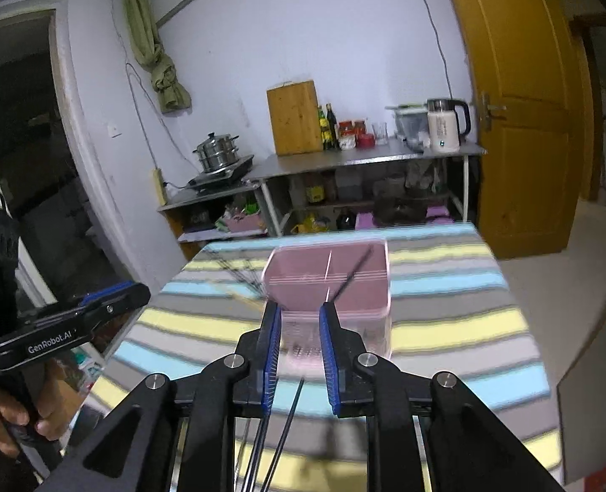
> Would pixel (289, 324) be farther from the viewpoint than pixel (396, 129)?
no
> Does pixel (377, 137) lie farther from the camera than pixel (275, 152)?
no
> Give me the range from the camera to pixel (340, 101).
4.4 feet
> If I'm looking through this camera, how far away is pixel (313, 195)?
5.1 feet
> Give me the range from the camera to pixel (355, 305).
1.0 feet
